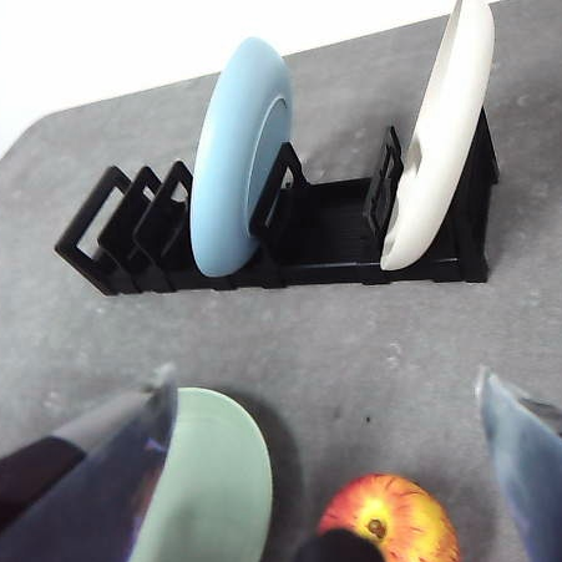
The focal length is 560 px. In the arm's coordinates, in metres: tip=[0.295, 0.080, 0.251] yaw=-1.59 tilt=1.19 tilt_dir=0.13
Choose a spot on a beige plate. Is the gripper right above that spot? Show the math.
Beige plate: at (446, 130)
Going straight down, the gripper lands: below the image
Offset right in the image ≈ 0.043 m
Offset up in the image ≈ 0.200 m
Image right, in the arm's axes = (cos(yaw), sin(yaw)) = (cos(-1.59), sin(-1.59)) = (-0.019, -1.000)
Image up, in the arm's axes = (-sin(yaw), cos(yaw)) = (1.000, -0.019)
Move = offset right × image right + offset up × image up = 0.043 × (-0.019, -1.000) + 0.200 × (1.000, -0.019) = (0.199, -0.047) m
Goal = tip + move = (0.295, 0.080) + (0.199, -0.047) = (0.494, 0.033) m
Length of the move = √(0.199² + (-0.047)²) = 0.204 m
Lined up (within 0.02 m)? 0.204 ≥ 0.02, so no
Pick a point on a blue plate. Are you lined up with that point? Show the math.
Blue plate: at (239, 152)
Going straight down, the gripper lands: below the image
Offset right in the image ≈ -0.095 m
Offset up in the image ≈ 0.261 m
Image right, in the arm's axes = (cos(yaw), sin(yaw)) = (cos(-1.59), sin(-1.59)) = (-0.019, -1.000)
Image up, in the arm's axes = (-sin(yaw), cos(yaw)) = (1.000, -0.019)
Move = offset right × image right + offset up × image up = -0.095 × (-0.019, -1.000) + 0.261 × (1.000, -0.019) = (0.263, 0.090) m
Goal = tip + move = (0.295, 0.080) + (0.263, 0.090) = (0.558, 0.170) m
Length of the move = √(0.263² + 0.090²) = 0.278 m
Lined up (within 0.02 m)? 0.278 ≥ 0.02, so no
